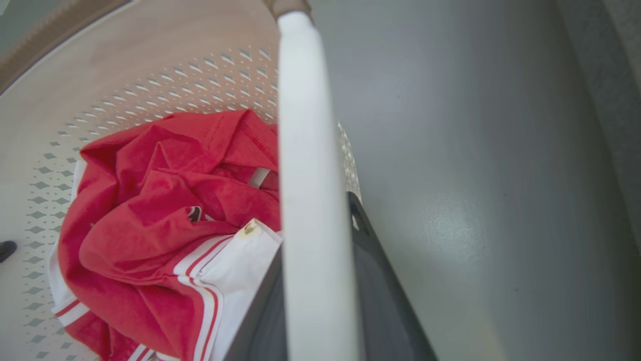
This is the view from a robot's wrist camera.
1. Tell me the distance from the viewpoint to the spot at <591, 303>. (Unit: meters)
0.169
